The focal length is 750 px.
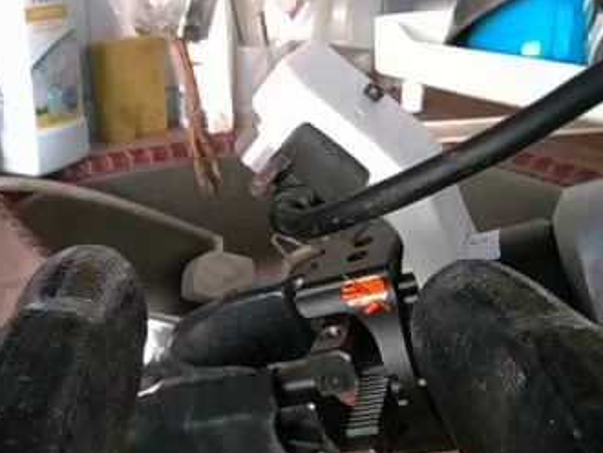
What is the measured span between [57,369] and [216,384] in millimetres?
127

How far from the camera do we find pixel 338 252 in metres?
0.190

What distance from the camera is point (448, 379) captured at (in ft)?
0.323

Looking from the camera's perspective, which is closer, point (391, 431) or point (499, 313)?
point (499, 313)

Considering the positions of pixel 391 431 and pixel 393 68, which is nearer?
pixel 391 431

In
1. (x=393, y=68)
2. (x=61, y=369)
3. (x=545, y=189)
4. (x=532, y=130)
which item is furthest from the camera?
(x=393, y=68)

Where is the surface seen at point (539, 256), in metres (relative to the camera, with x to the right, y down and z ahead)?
(0.058, 0.007, 0.186)

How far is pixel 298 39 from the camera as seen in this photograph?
73.5 cm

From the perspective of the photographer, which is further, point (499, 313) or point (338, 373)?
point (338, 373)

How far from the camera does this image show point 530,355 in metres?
0.076

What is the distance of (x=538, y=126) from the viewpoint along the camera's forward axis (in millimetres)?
147

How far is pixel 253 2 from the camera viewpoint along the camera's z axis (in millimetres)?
655

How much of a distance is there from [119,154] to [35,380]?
57.6 cm

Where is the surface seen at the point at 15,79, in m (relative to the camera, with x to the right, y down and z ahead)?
(-0.212, -0.109, 0.527)

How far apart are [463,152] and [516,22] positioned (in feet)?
2.071

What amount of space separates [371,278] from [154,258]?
48.9cm

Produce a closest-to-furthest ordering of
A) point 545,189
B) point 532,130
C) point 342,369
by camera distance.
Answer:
point 532,130 < point 342,369 < point 545,189

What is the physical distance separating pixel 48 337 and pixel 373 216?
0.094m

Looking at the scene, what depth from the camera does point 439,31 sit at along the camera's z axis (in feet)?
2.622

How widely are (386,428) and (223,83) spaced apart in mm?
532

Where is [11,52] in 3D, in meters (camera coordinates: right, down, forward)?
(-0.212, -0.128, 0.520)

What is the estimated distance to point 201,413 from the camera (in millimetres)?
193

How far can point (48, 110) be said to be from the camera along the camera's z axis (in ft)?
1.790
